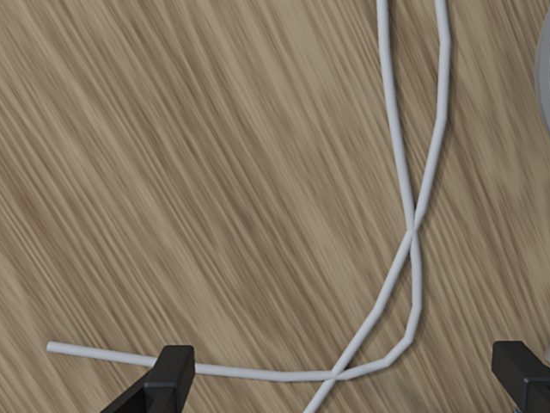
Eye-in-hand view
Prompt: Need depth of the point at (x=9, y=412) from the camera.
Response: 17.9 cm.

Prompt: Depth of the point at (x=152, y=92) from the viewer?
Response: 15.9 cm.

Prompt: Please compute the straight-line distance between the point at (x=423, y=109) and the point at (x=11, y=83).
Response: 12.4 cm.

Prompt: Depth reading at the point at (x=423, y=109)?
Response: 16.3 cm.

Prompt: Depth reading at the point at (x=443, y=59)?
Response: 15.7 cm.

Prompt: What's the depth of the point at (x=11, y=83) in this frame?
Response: 15.7 cm.

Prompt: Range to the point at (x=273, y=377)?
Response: 17.7 cm.

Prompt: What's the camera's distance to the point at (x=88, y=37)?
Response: 15.5 cm.

